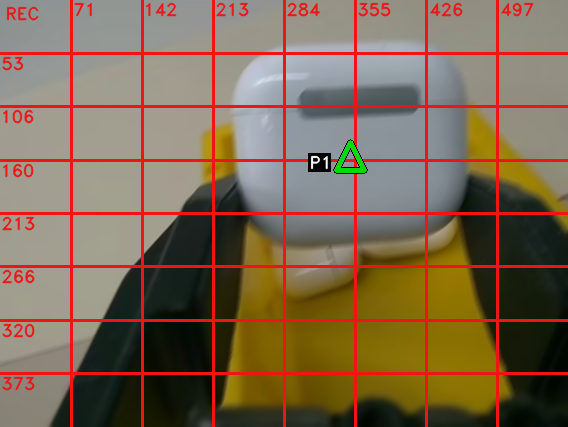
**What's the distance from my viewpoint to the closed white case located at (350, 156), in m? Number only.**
0.086

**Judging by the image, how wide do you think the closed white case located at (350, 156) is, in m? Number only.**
0.047

